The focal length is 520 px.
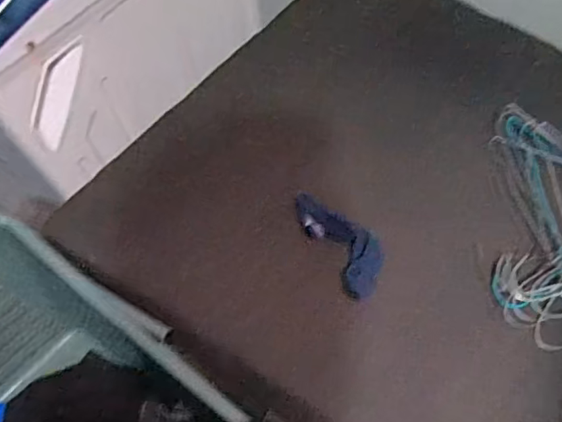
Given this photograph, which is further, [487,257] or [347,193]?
[347,193]

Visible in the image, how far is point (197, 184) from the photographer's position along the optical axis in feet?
2.279

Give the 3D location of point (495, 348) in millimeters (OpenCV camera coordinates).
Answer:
(245, 158, 558)

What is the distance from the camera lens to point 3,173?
65.04 inches

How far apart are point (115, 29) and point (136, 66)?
6.7 cm

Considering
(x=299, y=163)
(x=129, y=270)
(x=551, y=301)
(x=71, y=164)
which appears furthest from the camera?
(x=71, y=164)

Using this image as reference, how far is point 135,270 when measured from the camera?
639mm

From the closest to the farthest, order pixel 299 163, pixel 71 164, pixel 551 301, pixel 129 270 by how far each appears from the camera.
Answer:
pixel 551 301 < pixel 129 270 < pixel 299 163 < pixel 71 164

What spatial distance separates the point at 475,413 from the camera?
1.755ft

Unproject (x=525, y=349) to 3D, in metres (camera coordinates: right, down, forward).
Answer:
(0.281, 0.159, 0.556)

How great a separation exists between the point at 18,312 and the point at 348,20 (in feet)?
2.214

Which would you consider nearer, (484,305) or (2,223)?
(484,305)

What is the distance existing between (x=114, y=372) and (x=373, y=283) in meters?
0.495

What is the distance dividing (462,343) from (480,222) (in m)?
0.164

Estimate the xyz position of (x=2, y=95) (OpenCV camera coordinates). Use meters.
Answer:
(-0.322, -0.133, 0.661)

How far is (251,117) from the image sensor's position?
0.749 meters

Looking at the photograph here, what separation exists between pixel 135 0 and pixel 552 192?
0.607 meters

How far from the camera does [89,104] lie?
779mm

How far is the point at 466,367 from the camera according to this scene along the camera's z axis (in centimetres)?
55.4

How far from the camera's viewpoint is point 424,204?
670mm

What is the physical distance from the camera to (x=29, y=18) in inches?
24.97

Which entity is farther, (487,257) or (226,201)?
(226,201)

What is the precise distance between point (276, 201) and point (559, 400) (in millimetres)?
412
